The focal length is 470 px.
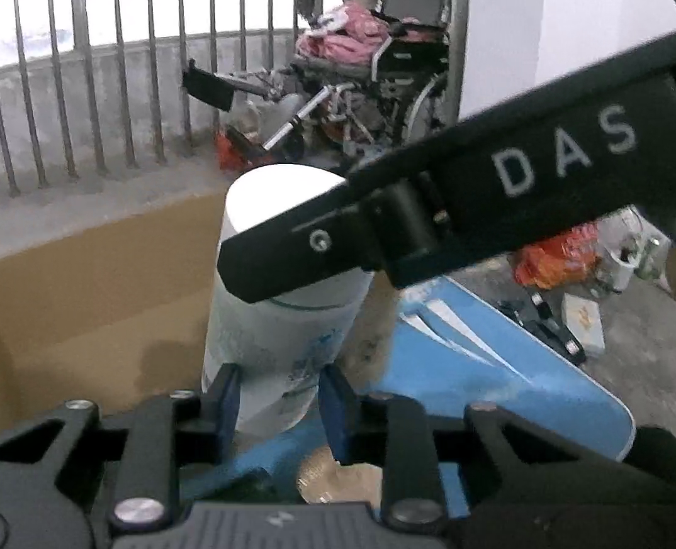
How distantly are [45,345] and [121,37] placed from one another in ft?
6.331

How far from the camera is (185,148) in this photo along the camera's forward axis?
2.268 m

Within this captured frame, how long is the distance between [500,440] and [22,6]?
2.264 meters

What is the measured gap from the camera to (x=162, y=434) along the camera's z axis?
0.084 m

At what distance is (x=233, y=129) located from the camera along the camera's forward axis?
4.821ft

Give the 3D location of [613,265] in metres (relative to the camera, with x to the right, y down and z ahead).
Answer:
(0.931, -0.029, 1.389)

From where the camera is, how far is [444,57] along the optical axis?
1.693 metres

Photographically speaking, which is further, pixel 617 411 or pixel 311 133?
pixel 311 133

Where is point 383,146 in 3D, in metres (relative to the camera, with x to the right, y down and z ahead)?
(0.187, -0.503, 1.806)

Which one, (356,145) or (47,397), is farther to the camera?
(356,145)

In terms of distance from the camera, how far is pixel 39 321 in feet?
1.273

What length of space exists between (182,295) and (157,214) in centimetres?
9.8

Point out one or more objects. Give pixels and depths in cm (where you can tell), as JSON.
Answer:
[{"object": "metal balcony railing", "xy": [54, 74], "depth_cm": 170.4}, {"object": "white-lidded bottle", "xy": [274, 331]}, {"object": "blue printed mat", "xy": [494, 382], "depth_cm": 43.2}]

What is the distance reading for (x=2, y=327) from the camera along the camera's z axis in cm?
36.2

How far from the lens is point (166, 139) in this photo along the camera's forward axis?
2.195m

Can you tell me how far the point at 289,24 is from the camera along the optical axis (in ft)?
7.223

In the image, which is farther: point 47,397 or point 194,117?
point 194,117

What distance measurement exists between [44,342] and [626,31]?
183.8cm
